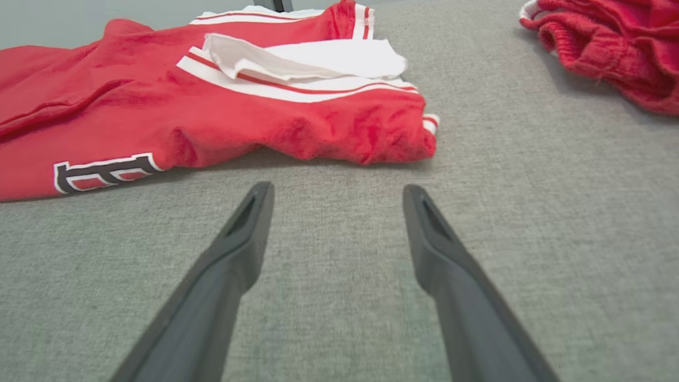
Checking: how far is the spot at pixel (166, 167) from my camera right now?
roughly 165 mm
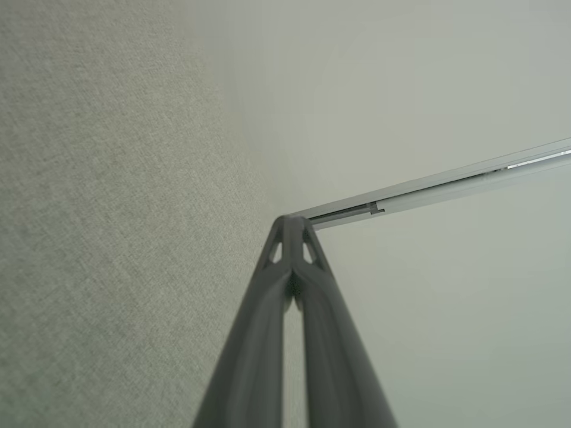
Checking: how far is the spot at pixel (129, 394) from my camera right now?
roughly 154 mm
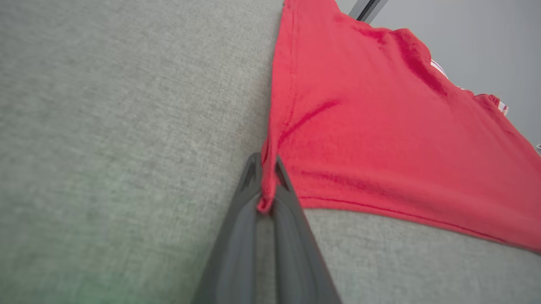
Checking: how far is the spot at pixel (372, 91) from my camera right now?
roughly 174 mm
